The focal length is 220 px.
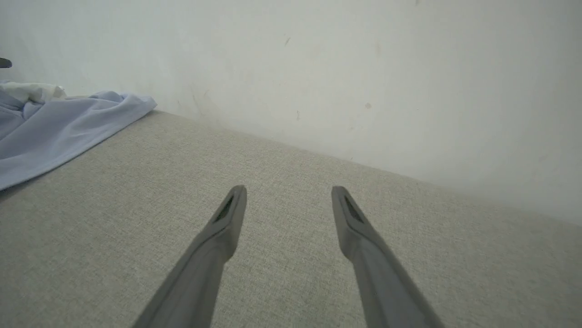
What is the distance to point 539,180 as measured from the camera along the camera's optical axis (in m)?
0.329

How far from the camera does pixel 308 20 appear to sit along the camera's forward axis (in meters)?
0.341

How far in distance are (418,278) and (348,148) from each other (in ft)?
0.975

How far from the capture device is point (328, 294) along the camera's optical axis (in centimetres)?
15.5

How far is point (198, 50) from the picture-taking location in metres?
0.452

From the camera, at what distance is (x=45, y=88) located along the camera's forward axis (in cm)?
31.7

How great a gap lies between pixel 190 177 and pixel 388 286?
9.19 inches

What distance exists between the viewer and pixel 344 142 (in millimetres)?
430

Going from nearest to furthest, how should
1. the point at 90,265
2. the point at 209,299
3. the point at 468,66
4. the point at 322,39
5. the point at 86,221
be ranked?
the point at 209,299, the point at 90,265, the point at 86,221, the point at 468,66, the point at 322,39

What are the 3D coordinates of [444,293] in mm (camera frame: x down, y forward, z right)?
(84, 161, 112)

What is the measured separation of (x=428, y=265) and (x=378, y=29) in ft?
1.017

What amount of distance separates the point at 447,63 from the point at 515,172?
0.671 feet

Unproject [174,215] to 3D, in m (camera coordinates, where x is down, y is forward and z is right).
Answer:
(0.032, 0.201, -0.106)

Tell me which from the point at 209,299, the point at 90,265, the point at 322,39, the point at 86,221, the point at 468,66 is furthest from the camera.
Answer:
the point at 322,39

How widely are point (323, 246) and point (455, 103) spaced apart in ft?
0.991

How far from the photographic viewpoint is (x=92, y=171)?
0.245m

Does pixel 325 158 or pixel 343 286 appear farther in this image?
pixel 325 158

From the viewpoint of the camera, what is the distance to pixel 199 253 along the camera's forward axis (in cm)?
7.2

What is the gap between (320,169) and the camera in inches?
11.35

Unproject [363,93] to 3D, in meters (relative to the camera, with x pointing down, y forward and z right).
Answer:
(-0.142, 0.368, 0.117)

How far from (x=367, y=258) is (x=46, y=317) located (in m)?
0.199

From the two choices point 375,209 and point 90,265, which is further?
point 375,209

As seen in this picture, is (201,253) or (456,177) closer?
(201,253)
